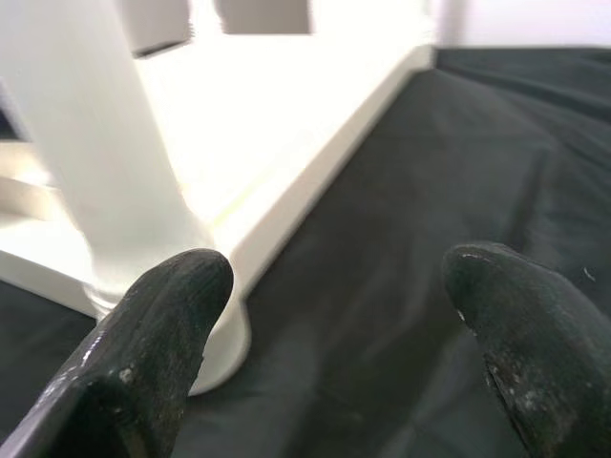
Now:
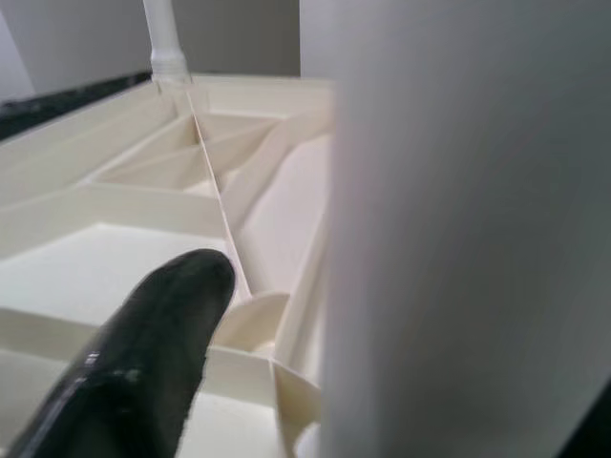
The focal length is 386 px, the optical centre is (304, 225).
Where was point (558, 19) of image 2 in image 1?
out of view
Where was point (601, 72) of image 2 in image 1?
out of view
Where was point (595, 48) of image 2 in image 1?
out of view
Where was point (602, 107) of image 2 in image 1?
out of view
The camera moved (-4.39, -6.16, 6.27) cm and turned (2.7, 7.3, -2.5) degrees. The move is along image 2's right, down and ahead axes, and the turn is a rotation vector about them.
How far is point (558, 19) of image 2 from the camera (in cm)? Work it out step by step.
Same point in image 1: out of view, so can't triangulate
Estimated depth ≈ 6.0 cm
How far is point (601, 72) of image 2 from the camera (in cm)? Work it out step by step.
Same point in image 1: out of view, so can't triangulate
Estimated depth ≈ 5.7 cm
